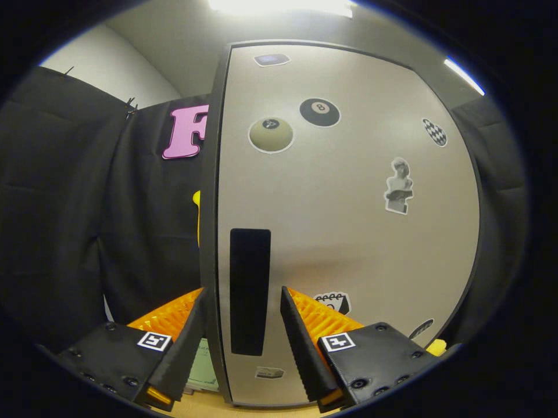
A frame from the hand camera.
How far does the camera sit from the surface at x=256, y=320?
about 13.8 cm

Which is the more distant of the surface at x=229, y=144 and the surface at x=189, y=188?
the surface at x=189, y=188

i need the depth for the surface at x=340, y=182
about 15.2 cm

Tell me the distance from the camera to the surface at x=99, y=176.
about 53.5 cm

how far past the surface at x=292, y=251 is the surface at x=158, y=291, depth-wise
about 39.4 cm

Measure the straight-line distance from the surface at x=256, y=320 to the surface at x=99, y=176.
about 90.6 cm

